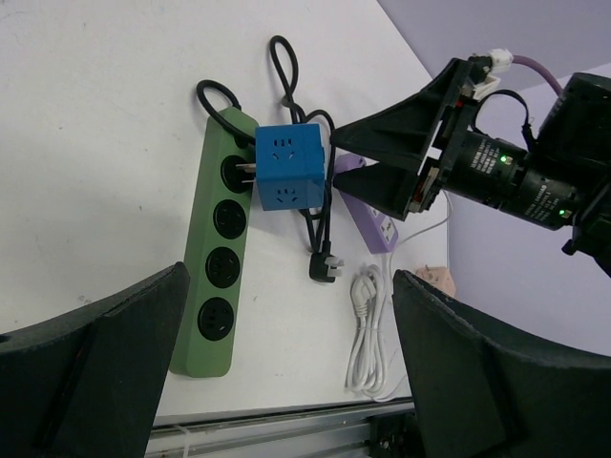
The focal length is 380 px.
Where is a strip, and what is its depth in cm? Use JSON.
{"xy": [211, 277], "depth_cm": 32.1}
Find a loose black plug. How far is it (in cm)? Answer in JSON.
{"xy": [325, 266], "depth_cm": 46.4}
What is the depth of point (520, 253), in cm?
81.1
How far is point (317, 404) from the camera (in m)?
0.45
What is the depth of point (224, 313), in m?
0.33
